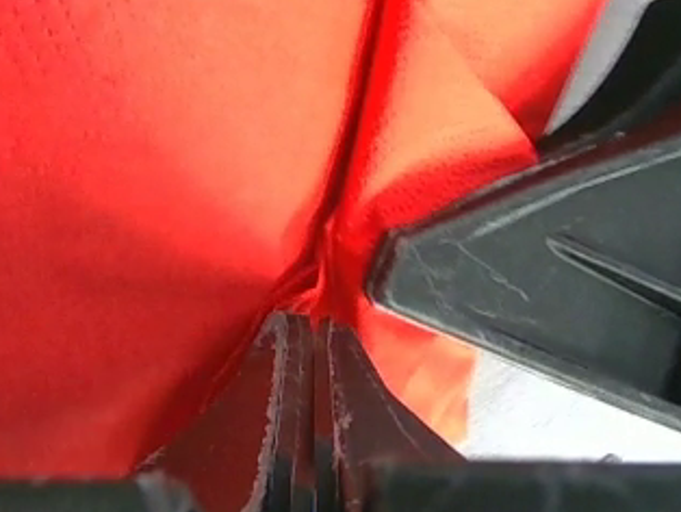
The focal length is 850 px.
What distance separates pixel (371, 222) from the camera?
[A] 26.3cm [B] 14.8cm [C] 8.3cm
[B]
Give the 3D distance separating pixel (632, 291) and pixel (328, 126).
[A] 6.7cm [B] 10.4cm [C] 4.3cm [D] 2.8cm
[A]
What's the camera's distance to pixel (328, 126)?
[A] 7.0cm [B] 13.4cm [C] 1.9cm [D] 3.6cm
[B]
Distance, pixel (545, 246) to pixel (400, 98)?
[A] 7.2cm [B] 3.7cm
[B]
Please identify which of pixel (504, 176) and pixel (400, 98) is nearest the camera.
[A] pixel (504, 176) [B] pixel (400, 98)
[B]
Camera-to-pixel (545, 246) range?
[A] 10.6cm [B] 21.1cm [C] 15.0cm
[C]
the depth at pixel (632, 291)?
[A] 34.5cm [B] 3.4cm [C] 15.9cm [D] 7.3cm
[C]
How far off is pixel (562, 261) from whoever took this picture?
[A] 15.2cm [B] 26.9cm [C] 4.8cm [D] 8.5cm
[A]
